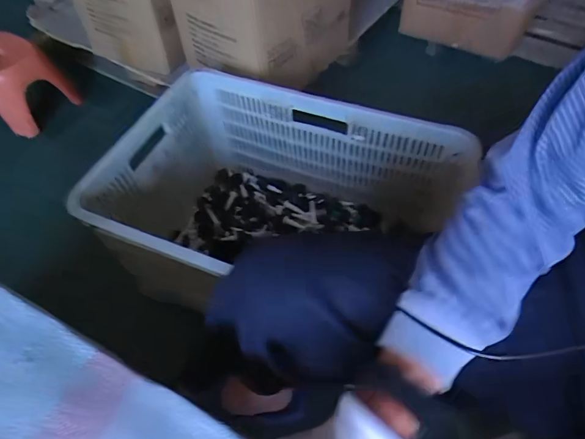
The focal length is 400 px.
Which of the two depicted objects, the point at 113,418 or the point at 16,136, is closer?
the point at 113,418

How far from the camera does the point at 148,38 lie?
3.757 feet

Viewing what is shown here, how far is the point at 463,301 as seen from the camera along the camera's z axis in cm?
30.7

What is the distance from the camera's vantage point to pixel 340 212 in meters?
1.00

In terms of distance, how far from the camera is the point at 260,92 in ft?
2.86

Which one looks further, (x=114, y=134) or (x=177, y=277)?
(x=114, y=134)

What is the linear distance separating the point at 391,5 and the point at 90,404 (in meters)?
1.58

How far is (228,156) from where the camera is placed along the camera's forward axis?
105.9 centimetres

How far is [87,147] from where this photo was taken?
4.587 ft

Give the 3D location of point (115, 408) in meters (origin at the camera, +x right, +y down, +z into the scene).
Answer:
(-0.168, 0.179, 0.380)

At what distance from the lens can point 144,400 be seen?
1.254 ft

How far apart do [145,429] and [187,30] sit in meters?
0.98

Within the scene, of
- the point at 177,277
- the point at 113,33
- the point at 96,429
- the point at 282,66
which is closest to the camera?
the point at 96,429

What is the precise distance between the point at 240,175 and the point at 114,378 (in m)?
0.74

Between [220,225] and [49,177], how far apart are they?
0.77 m

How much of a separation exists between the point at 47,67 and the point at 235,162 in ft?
2.64

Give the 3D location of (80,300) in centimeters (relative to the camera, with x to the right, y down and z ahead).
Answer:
(-38.6, 14.8, 73.3)

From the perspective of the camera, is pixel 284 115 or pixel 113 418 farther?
pixel 284 115

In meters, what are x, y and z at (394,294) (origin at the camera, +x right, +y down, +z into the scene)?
(0.090, 0.066, 0.355)

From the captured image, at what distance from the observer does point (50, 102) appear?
52.25 inches

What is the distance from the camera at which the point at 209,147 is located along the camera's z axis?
3.324ft

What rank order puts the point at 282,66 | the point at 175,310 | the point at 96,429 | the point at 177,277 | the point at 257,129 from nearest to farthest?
the point at 96,429 < the point at 177,277 < the point at 175,310 < the point at 257,129 < the point at 282,66

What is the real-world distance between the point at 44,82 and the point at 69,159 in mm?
254
